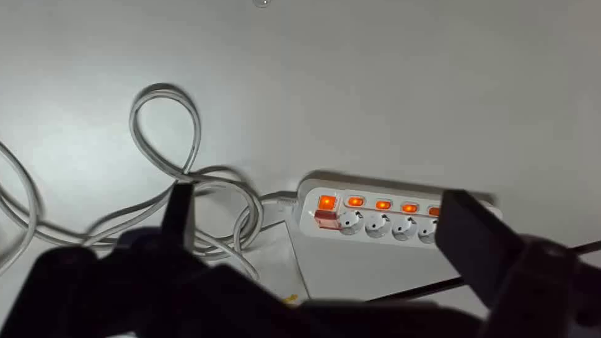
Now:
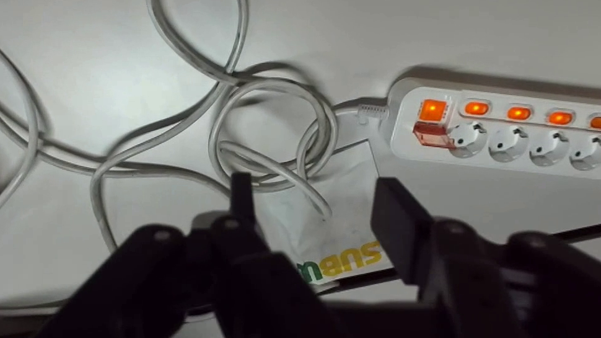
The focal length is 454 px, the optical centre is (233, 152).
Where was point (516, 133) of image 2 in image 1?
[383, 217]
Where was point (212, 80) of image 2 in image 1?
[173, 179]
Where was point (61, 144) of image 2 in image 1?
[52, 224]
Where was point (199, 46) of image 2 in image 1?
[165, 155]
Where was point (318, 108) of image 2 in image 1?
[248, 199]
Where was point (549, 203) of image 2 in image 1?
[412, 266]
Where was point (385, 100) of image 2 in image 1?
[295, 194]
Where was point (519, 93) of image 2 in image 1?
[383, 191]
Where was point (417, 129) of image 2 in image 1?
[317, 215]
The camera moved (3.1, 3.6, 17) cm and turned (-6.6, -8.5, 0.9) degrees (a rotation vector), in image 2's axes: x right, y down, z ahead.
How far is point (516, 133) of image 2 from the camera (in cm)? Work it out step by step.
In image 1: (383, 217)
Lens distortion: small
Without the rotation = (383, 217) rotated by (6.6, 8.5, -0.9) degrees = (461, 164)
Shift in x = 461 − 516 = -55 px
Pixels from centre = 461 − 233 = 228 px
Depth = (focal length × move right − pixels from centre × move ahead) / shift = (454 × 3.1 − 228 × 17) / (-55) = (1407.4 − 3876) / (-55) = -2468.6 / (-55) = 44.9 cm
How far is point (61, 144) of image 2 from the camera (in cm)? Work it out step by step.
In image 1: (52, 224)
Lens distortion: small
Without the rotation = (52, 224) rotated by (6.6, 8.5, -0.9) degrees = (129, 171)
Shift in x = 129 − 61 = 68 px
Pixels from centre = 129 − 233 = -104 px
Depth = (focal length × move right − pixels from centre × move ahead) / shift = (454 × 3.1 − (-104) × 17) / 68 = (1407.4 − (-1768)) / 68 = 3175.4 / 68 = 46.7 cm
